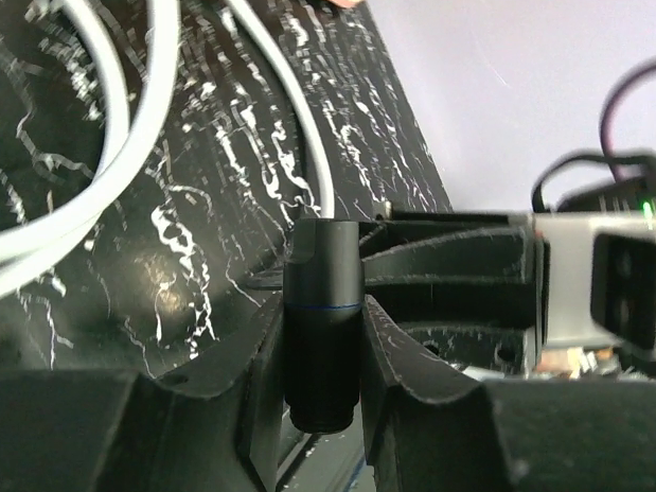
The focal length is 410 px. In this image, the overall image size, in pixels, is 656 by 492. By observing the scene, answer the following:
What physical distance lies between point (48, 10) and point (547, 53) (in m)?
0.688

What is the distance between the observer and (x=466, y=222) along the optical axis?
20.9 cm

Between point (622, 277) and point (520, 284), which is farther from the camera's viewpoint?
point (520, 284)

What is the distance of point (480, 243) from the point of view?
6.82 inches

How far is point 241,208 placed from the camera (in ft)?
1.239

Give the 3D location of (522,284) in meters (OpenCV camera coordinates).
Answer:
(0.083, 0.016, 0.175)

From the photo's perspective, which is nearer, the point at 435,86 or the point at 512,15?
the point at 512,15

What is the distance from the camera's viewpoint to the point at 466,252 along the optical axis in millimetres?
176

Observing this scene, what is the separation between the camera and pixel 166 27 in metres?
0.230

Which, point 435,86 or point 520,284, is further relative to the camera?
point 435,86

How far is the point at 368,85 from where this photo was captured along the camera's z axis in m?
0.642

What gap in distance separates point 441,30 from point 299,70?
366mm

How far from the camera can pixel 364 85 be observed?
2.076 feet

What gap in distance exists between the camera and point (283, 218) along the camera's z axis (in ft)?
1.368

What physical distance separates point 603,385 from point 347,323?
0.287 ft

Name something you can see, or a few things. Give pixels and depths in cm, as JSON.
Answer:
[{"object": "black cylindrical fitting", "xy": [323, 301], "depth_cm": 11.7}]

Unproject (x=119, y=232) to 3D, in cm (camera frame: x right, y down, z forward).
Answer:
(-14.5, -0.9, 28.5)

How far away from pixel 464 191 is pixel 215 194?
1.964ft
